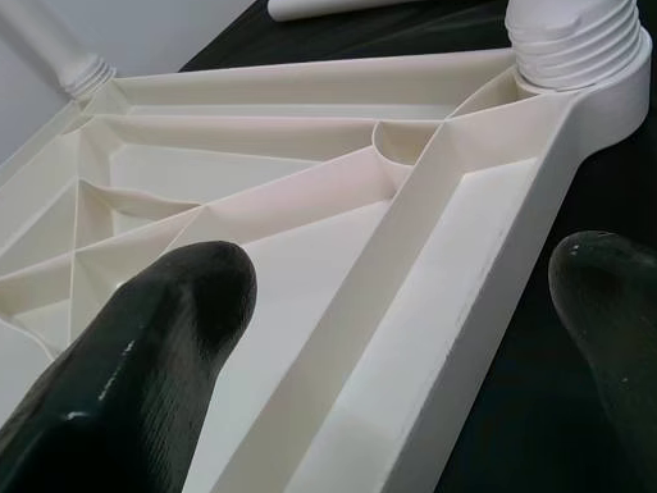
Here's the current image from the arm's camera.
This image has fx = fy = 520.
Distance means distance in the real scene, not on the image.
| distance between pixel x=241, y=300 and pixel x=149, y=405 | 3.4cm |
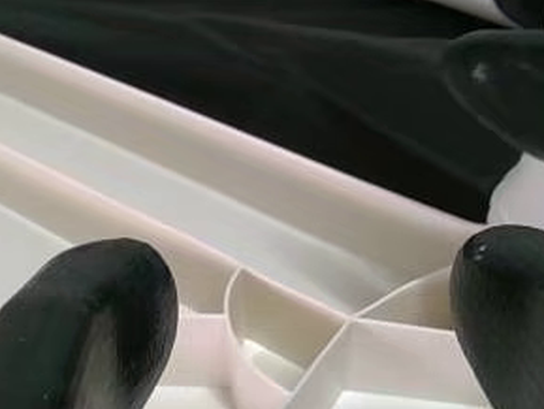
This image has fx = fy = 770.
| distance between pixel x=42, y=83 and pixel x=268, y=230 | 10.9cm |
